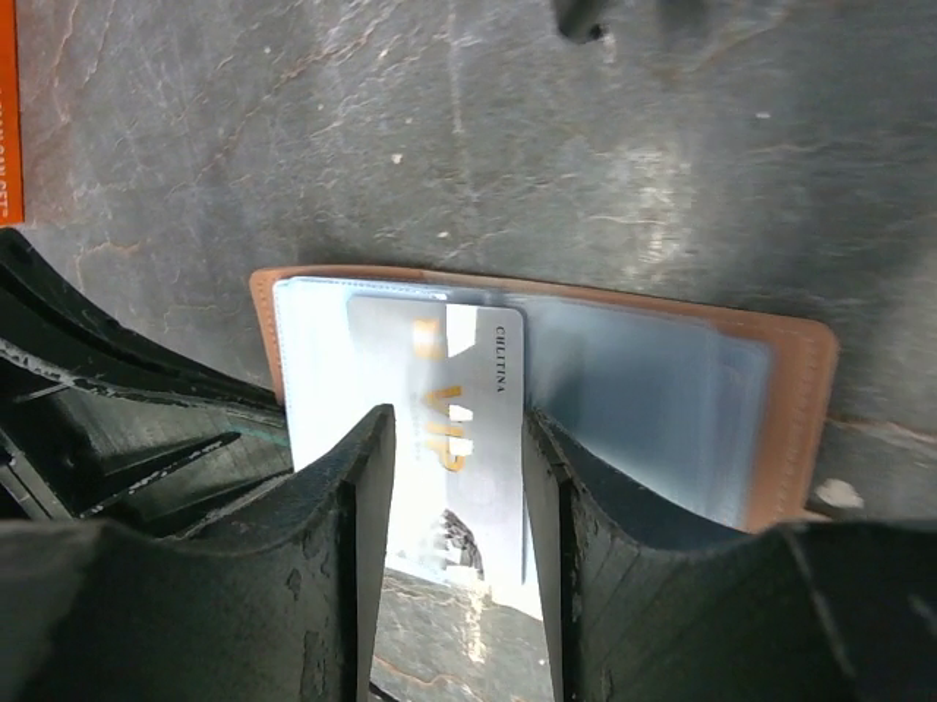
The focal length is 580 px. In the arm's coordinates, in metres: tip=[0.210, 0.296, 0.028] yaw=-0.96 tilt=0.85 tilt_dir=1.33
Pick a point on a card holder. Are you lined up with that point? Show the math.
Card holder: pixel (659, 373)
Where the gripper would land if it went straight down: (483, 407)
Error right in the image ≈ 0.046 m
Error up in the image ≈ 0.017 m
Image right, in the arm's axes = (cos(yaw), sin(yaw)) = (cos(-0.96), sin(-0.96)) = (0.574, -0.819)
Image up, in the arm's axes = (-sin(yaw), cos(yaw)) = (0.819, 0.574)
Move = error right * image right + error up * image up = 0.046 * (0.574, -0.819) + 0.017 * (0.819, 0.574) = (0.040, -0.028) m
Goal = tip + move = (0.210, 0.296) + (0.040, -0.028) = (0.250, 0.268) m
Length of the move = sqrt(0.040^2 + (-0.028)^2) = 0.049 m
Lined up (within 0.02 m)? 0.049 >= 0.02, so no
